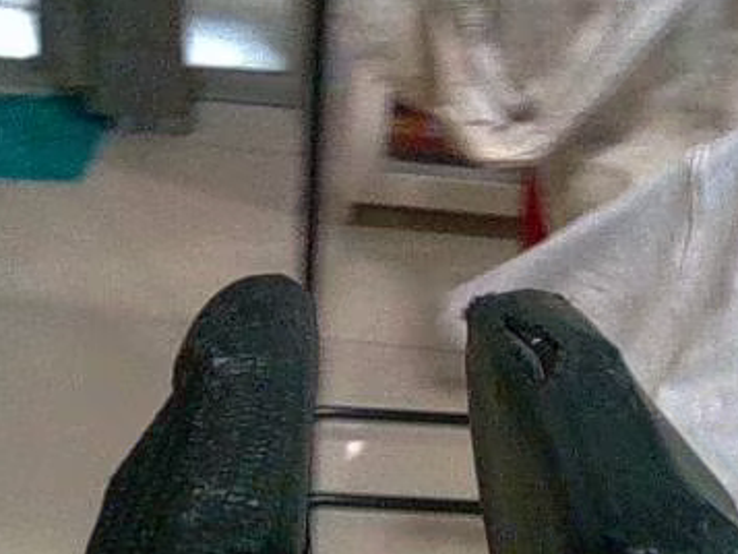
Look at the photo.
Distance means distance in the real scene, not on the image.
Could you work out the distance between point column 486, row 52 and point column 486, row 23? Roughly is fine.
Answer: ~1 inch.
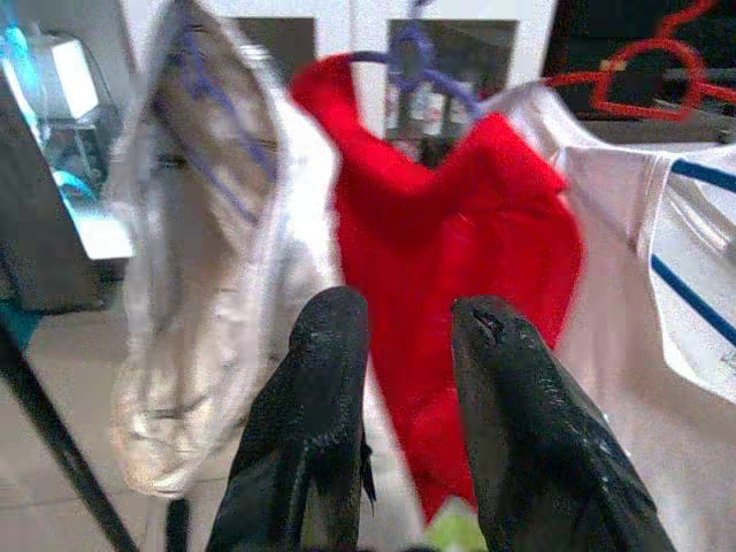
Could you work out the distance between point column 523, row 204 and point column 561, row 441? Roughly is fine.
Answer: ~10 inches.
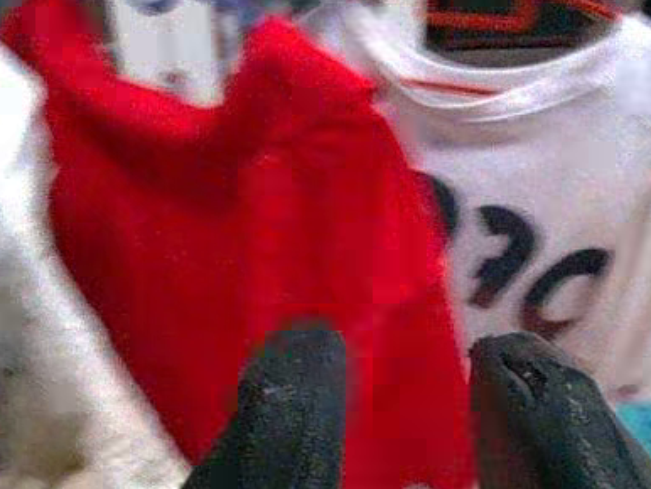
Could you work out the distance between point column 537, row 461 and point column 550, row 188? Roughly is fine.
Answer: ~18 inches.
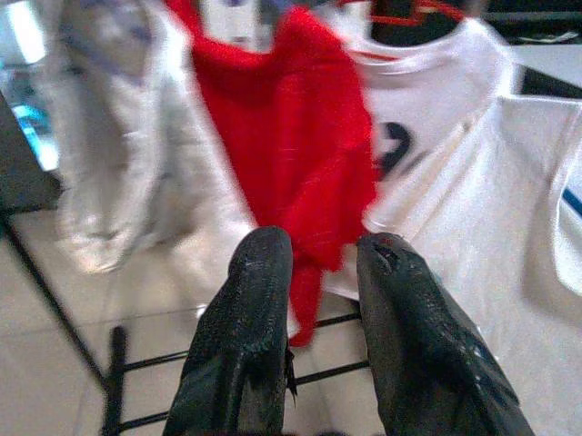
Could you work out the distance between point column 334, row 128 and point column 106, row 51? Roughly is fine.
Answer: ~11 inches.
